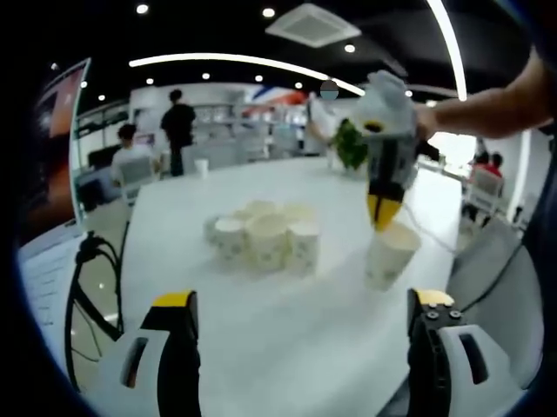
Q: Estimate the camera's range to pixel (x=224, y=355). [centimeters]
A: 16.8 cm
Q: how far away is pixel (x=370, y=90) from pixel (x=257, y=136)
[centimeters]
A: 313.3 cm
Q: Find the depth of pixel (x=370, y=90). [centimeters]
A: 17.2 cm
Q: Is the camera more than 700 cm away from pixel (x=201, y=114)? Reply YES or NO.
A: NO
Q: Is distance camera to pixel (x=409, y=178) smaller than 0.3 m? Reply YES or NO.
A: YES
